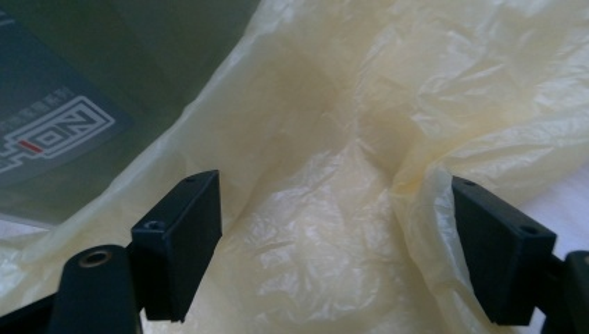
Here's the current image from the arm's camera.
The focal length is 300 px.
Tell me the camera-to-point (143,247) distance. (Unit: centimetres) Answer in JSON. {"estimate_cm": 6.3}
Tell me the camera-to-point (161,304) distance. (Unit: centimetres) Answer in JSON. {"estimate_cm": 6.6}
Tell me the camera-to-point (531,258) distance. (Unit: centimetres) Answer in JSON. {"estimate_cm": 6.5}
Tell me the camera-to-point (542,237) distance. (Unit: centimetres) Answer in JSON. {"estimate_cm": 6.4}
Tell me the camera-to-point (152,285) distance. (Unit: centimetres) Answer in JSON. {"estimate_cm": 6.5}
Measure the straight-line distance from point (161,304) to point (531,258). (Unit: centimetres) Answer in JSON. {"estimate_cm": 8.1}
